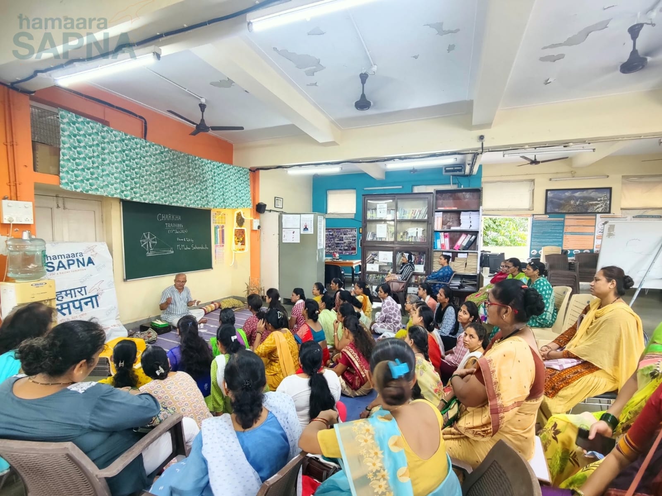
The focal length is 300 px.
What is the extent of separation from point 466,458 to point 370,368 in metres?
0.80

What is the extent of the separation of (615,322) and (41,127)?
18.9 feet

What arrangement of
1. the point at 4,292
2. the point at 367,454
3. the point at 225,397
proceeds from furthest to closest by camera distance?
the point at 4,292
the point at 225,397
the point at 367,454

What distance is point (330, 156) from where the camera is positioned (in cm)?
526

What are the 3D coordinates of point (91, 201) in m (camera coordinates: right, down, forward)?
(-3.41, -0.67, 4.22)

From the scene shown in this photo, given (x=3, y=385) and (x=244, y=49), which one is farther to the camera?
(x=244, y=49)

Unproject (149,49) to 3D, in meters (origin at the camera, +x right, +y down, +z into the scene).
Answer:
(-1.42, -1.55, 2.31)

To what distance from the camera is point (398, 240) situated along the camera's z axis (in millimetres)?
6031

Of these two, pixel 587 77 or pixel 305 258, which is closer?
pixel 587 77

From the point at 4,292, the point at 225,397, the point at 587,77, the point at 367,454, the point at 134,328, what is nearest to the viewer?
the point at 367,454

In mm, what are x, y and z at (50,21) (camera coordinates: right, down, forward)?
(-2197, -1776, 2322)

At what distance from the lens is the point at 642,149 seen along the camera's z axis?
6.41 meters

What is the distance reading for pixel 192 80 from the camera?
3.61 meters

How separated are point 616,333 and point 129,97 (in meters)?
5.90

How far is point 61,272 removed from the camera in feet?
11.8

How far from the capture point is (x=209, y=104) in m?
4.31

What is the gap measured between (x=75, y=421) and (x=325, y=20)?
3.11 m

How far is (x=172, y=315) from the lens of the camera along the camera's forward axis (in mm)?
4586

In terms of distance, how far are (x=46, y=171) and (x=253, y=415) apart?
12.9ft

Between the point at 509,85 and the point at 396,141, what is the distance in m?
1.67

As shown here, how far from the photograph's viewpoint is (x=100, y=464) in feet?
4.04

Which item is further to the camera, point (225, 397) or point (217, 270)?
point (217, 270)

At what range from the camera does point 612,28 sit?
2.61 m
